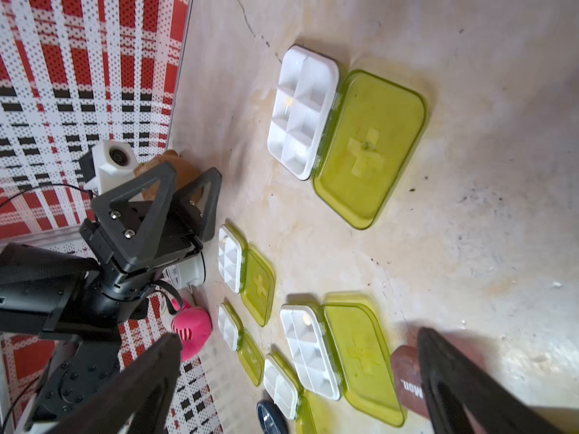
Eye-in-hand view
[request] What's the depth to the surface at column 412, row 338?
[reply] 7.5 inches
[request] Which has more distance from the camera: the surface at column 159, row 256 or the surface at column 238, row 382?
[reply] the surface at column 238, row 382
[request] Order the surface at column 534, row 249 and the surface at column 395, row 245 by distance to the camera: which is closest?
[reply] the surface at column 534, row 249
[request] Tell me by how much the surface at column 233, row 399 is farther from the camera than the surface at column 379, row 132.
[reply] 15.7 inches
